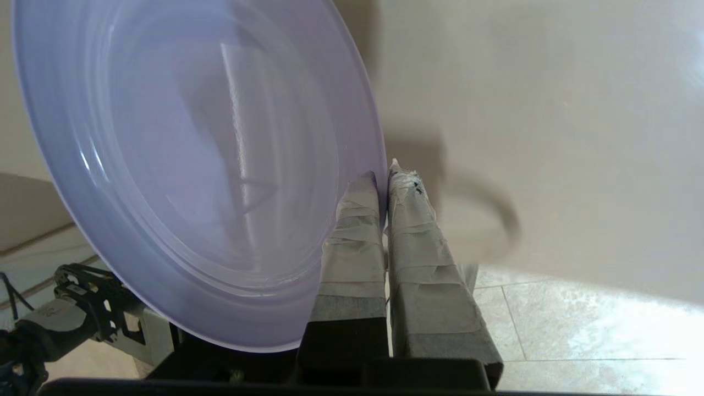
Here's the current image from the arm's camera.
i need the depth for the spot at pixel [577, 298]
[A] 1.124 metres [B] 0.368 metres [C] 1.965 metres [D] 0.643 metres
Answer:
A
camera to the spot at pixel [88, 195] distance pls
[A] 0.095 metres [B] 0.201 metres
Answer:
B
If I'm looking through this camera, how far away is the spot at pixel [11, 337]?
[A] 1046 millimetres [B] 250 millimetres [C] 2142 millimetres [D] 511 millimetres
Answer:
D
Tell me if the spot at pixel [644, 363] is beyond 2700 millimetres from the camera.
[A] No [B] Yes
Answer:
A
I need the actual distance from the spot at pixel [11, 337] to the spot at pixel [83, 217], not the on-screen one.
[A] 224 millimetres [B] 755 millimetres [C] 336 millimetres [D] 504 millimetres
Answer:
D
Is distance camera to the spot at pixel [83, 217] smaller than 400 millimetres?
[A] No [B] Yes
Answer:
B
